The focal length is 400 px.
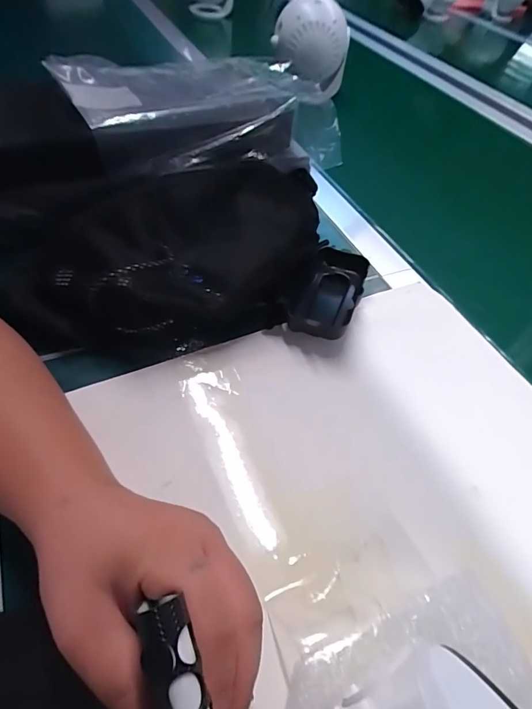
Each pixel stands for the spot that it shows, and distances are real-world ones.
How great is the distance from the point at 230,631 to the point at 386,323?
277 millimetres

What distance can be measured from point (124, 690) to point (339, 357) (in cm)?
25.1

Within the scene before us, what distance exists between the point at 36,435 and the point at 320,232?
314 mm

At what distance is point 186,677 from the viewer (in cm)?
12.0

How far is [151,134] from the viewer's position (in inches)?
13.97

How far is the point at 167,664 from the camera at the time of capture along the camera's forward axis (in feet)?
0.40

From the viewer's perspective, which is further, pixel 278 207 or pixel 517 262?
pixel 517 262

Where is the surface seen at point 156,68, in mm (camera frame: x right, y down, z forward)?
(-112, -295, 417)

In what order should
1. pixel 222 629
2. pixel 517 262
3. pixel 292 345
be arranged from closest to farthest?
1. pixel 222 629
2. pixel 292 345
3. pixel 517 262

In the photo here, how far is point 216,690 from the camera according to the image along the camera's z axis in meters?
0.13

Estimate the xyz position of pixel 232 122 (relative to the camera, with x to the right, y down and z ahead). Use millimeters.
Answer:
(-31, -214, 372)

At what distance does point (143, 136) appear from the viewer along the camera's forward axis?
1.163 ft

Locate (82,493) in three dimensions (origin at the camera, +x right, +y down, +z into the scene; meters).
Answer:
(-0.086, 0.065, 0.189)

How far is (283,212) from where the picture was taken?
0.34 m

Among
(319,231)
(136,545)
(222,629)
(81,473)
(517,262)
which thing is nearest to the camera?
(222,629)

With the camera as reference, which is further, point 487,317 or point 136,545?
point 487,317

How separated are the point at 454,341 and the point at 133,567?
305 millimetres

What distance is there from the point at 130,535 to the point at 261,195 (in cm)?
28.3

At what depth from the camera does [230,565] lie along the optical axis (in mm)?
162

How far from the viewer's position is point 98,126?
321mm

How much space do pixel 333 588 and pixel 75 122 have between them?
0.39 metres

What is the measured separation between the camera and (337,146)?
1.480 feet

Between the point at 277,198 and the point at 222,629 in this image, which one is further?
the point at 277,198
